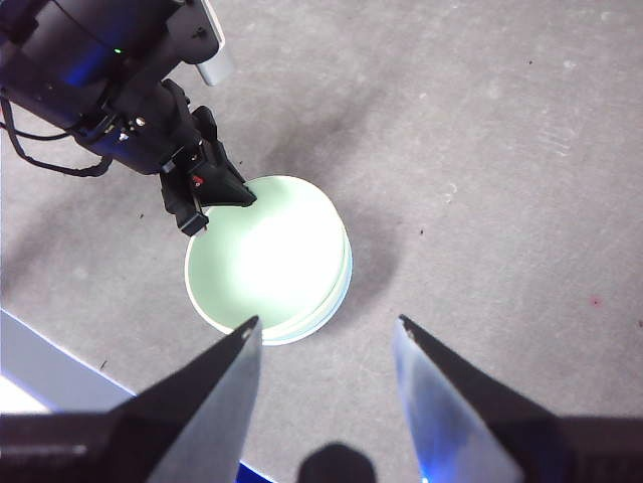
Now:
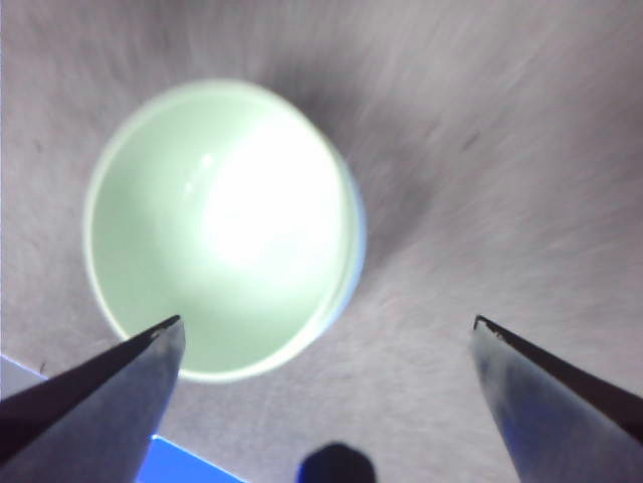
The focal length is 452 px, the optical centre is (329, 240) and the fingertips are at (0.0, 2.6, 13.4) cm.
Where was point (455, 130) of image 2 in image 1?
[412, 225]
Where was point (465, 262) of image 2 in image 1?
[412, 305]
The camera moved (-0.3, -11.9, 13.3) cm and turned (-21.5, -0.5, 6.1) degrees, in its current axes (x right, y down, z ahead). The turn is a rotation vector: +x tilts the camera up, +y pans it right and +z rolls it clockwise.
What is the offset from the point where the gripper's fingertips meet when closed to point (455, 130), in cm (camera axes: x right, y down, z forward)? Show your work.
Same point in image 1: (412, 225)
Lens distortion: small
Corrected for the turn = (412, 225) rotated by (21.5, 0.5, -6.1) degrees = (412, 34)
Disparity in y = 34 - 130 = -96 px
Pixels from centre = 34 - 240 = -206 px
Depth = (focal length * move down - pixels from centre * move ahead) / disparity = (452 * (-11.9) - (-206) * 13.3) / (-96) = (-5378.8 - (-2739.8)) / (-96) = -2639 / (-96) = 27.5 cm
Right of the camera = (x - centre x) * depth / focal length = (455 - 329) * 27.5 / 452 = 7.7 cm
Down from the camera = (y - centre y) * depth / focal length = (130 - 240) * 27.5 / 452 = -6.7 cm
Offset = (right, down, depth) - fingertips = (7.7, -6.7, 27.5) - (0.0, 2.6, 13.4) = (7.7, -9.3, 14.1) cm
Between the fingers? no
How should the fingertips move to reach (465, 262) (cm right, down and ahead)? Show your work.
Same point in image 1: (412, 305)
Lens distortion: small
Corrected for the turn = (412, 305) rotated by (21.5, 0.5, -6.1) degrees = (415, 124)
Disparity in y = 124 - 262 = -138 px
Pixels from centre = 124 - 240 = -116 px
Depth = (focal length * move down - pixels from centre * move ahead) / disparity = (452 * (-11.9) - (-116) * 13.3) / (-138) = (-5378.8 - (-1542.8)) / (-138) = -3836 / (-138) = 27.8 cm
Right of the camera = (x - centre x) * depth / focal length = (465 - 329) * 27.8 / 452 = 8.4 cm
Down from the camera = (y - centre y) * depth / focal length = (262 - 240) * 27.8 / 452 = 1.4 cm
Offset = (right, down, depth) - fingertips = (8.4, 1.4, 27.8) - (0.0, 2.6, 13.4) = (8.4, -1.2, 14.4) cm
Between the fingers? no
